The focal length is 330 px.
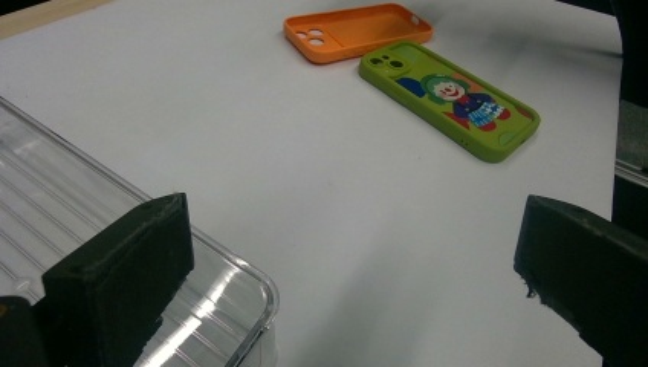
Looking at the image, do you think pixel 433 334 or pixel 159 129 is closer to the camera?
pixel 433 334

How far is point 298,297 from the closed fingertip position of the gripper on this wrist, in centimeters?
8.5

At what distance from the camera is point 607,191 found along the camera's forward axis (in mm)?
243

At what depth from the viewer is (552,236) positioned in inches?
3.00

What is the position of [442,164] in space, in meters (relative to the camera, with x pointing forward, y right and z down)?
(0.244, 0.087, -0.014)

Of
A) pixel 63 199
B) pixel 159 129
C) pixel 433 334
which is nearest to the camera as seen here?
pixel 433 334

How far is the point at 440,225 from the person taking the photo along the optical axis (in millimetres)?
211

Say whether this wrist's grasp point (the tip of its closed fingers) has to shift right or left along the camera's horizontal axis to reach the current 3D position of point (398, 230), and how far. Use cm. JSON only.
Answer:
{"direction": "right", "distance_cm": 3.6}

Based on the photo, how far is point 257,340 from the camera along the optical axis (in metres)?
0.156

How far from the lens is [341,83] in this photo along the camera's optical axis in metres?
0.296

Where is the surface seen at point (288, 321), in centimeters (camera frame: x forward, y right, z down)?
(16.7, -1.8, 7.0)

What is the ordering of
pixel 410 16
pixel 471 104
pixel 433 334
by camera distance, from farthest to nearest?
pixel 410 16 > pixel 471 104 > pixel 433 334

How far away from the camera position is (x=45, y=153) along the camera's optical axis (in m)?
0.221

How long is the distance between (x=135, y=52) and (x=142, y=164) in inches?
5.58

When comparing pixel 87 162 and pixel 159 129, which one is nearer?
pixel 87 162

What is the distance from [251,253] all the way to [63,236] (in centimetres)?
10.6

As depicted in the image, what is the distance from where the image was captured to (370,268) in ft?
0.620

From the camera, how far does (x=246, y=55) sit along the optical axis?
1.022 feet

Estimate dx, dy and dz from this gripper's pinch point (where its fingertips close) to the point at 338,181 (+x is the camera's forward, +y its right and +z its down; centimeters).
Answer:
(11.3, 0.0, -0.9)

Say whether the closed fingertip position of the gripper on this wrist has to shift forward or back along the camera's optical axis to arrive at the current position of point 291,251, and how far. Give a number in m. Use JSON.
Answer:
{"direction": "forward", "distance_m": 0.078}

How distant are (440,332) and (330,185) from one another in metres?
0.108

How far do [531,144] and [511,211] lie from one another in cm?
7.9

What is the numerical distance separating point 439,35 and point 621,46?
0.732 ft

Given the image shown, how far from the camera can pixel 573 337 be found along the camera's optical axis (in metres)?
0.175

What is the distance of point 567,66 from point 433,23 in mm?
149

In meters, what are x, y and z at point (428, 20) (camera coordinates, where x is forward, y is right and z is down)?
(0.387, 0.123, -0.191)

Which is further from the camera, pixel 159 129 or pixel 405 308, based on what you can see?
pixel 159 129
